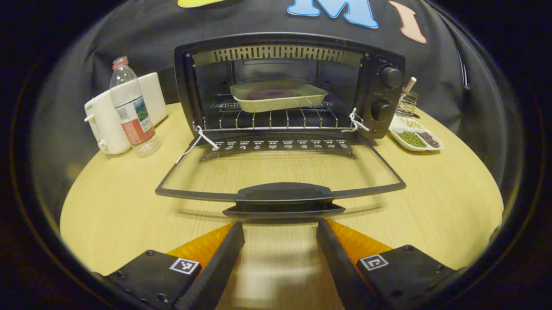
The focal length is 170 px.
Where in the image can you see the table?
[101, 206]

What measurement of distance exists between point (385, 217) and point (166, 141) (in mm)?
435

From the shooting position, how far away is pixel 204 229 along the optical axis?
6.22 inches

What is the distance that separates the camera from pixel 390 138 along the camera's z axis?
0.30m

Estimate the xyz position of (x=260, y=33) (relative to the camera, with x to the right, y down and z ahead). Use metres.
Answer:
(-0.019, -0.174, 0.152)

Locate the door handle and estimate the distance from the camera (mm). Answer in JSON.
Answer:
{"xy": [282, 200], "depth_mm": 140}

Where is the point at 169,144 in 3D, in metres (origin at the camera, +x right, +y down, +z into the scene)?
(-0.234, -0.027, 0.307)

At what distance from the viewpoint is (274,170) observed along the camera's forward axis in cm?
23.4

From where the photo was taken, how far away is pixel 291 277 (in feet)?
0.36

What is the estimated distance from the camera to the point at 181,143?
1.004ft

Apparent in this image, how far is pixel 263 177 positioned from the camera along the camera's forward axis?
8.78 inches

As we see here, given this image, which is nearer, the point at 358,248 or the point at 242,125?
the point at 358,248

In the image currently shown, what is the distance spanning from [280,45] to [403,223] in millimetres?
307

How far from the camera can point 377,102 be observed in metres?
0.21

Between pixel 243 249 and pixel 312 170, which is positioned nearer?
pixel 243 249

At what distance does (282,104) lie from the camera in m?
0.24

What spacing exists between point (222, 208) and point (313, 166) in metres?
0.14

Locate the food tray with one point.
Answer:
(278, 95)

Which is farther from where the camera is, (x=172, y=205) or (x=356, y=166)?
(x=356, y=166)

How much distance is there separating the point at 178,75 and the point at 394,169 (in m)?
0.39
